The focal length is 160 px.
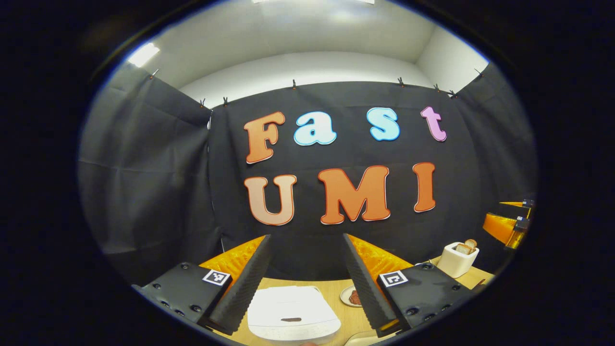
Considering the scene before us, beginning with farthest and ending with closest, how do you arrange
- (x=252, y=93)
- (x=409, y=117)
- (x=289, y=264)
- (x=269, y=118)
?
(x=252, y=93), (x=269, y=118), (x=289, y=264), (x=409, y=117)

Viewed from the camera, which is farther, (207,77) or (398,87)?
(207,77)

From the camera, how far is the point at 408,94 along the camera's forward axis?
0.707 m

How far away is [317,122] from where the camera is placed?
2.725 ft

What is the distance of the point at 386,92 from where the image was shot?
2.458 feet

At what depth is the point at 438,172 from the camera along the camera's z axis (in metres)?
0.612

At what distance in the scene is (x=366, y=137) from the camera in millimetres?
748

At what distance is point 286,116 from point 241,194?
630 mm

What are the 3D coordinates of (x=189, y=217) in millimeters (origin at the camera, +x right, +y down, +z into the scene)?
(-698, 284, 681)

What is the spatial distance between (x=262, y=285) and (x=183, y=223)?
2.003ft

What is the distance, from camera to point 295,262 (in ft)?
2.548

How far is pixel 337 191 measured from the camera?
75.2 cm

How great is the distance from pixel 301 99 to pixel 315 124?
245 millimetres

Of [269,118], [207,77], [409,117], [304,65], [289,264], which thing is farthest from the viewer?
[207,77]

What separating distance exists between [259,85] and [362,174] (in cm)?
140.2

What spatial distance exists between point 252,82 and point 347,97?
47.36 inches

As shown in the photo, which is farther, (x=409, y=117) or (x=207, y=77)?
(x=207, y=77)

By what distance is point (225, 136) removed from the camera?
96.4 cm

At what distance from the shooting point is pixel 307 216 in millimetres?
785

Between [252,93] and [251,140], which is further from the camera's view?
[252,93]

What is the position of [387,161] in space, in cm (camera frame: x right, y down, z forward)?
(41.1, -7.8, 70.4)

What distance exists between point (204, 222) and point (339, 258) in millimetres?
871

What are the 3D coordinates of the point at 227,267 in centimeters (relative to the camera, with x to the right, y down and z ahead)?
(-6.4, 8.4, 8.9)
